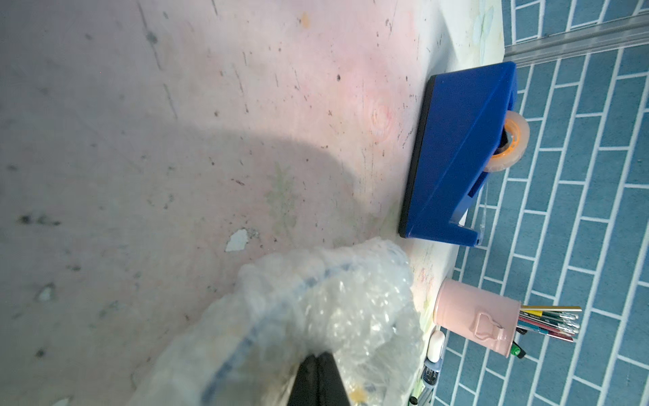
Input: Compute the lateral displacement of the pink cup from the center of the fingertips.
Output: 271 mm to the right
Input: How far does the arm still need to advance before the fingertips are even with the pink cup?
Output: 217 mm
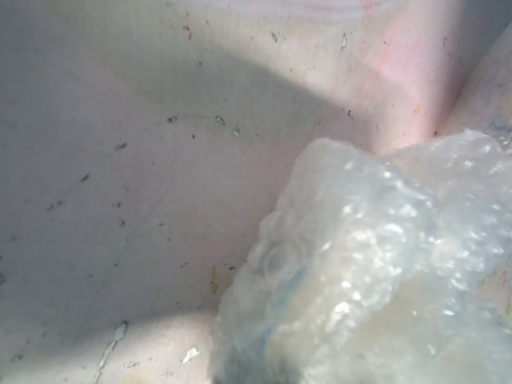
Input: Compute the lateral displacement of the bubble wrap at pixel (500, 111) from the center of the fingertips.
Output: 168 mm to the right
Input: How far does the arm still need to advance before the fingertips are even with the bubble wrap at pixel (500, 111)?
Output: 96 mm
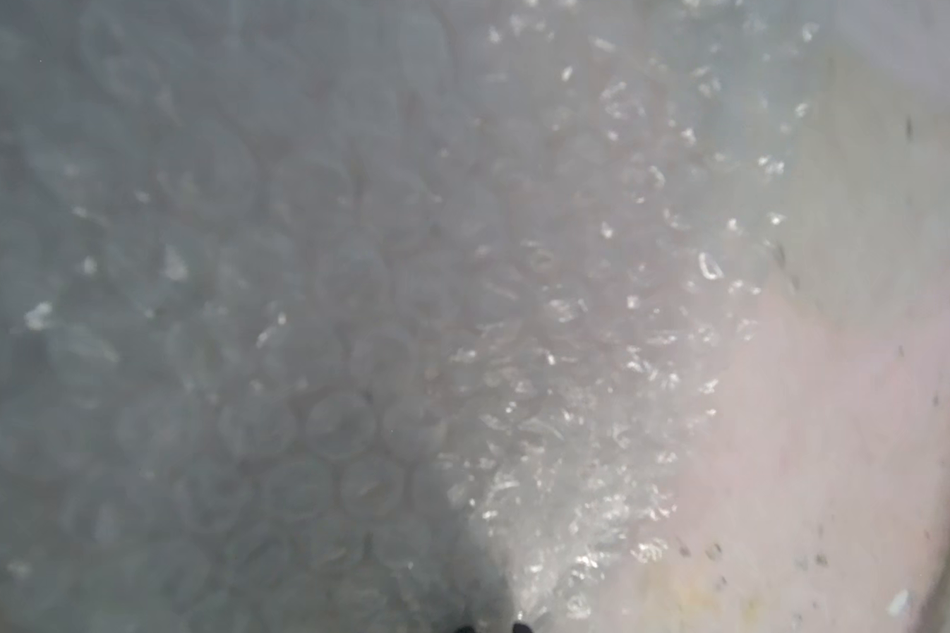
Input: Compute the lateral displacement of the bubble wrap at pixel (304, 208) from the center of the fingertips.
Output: 26 mm to the left
